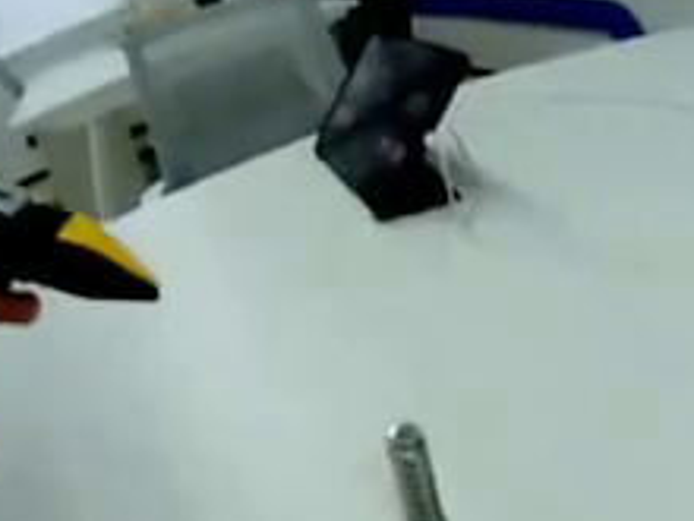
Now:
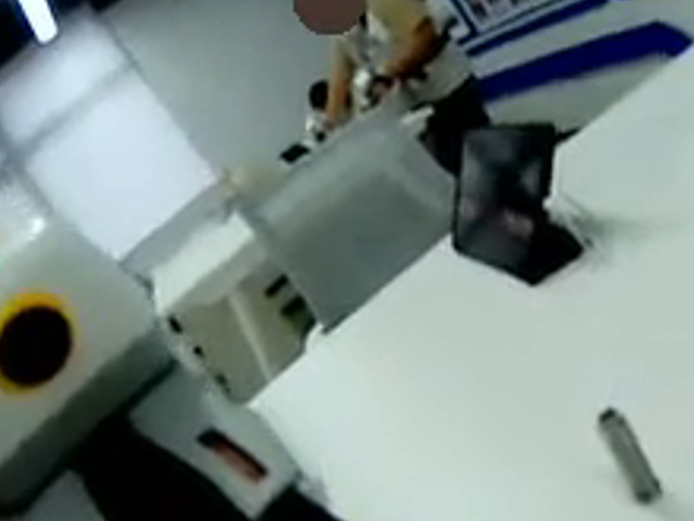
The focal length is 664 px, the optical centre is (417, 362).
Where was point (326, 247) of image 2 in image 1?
[197, 105]
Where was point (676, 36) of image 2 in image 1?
[629, 21]
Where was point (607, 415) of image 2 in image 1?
[406, 431]
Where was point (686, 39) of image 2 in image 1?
[637, 28]
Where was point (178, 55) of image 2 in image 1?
out of view
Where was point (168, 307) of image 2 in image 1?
[26, 120]
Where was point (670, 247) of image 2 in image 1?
[546, 235]
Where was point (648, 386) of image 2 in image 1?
[467, 391]
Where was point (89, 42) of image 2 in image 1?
out of view
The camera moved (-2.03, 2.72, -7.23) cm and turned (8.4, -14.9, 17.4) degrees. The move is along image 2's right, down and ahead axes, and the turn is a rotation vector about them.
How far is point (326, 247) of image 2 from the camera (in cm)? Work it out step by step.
Same point in image 1: (197, 105)
Lens distortion: too large to triangulate
Depth ≈ 146.9 cm
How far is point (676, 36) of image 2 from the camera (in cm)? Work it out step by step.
Same point in image 1: (629, 21)
Lens distortion: too large to triangulate
Depth ≈ 246.4 cm
